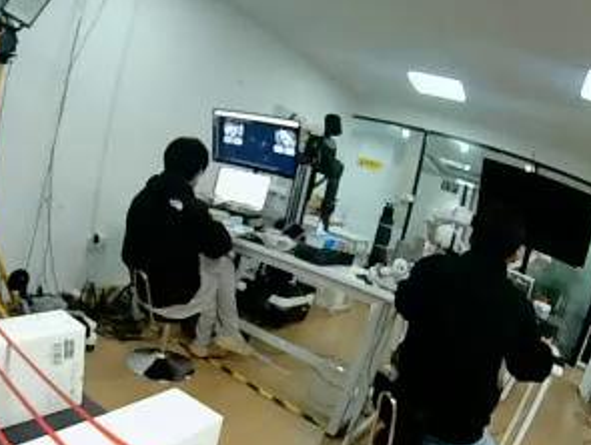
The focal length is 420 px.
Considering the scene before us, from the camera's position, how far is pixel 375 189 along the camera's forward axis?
6209 mm

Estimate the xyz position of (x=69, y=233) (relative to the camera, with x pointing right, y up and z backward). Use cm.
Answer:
(-154.4, -2.7, -262.5)

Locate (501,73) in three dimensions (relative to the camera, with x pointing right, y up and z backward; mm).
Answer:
(1952, 1459, -3451)

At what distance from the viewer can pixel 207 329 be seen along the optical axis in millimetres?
2248

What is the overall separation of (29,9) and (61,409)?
1.865 m

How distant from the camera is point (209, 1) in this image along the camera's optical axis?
3336mm

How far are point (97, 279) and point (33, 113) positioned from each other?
1.355 m

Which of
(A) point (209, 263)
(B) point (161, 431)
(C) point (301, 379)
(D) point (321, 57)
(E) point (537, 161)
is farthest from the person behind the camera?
(E) point (537, 161)

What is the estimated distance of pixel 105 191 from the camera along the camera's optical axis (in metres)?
2.848

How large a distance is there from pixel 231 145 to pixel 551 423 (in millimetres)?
3169

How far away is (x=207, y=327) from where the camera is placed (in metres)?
2.245

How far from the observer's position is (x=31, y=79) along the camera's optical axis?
2141 mm

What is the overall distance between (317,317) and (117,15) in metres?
3.025

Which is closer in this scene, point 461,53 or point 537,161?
point 461,53

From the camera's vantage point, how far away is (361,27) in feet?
11.763

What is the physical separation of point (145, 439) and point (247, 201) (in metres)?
2.436

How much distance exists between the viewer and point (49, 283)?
8.317 feet

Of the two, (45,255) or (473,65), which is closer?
(45,255)

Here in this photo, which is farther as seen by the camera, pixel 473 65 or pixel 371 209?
pixel 371 209

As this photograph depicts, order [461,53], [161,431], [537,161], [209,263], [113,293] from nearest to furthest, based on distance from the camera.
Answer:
[161,431], [209,263], [113,293], [461,53], [537,161]

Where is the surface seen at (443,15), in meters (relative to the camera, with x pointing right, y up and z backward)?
(1.184, 1.617, -2.833)

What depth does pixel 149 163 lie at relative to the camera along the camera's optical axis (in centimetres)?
317.2

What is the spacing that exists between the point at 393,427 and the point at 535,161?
5.451 meters
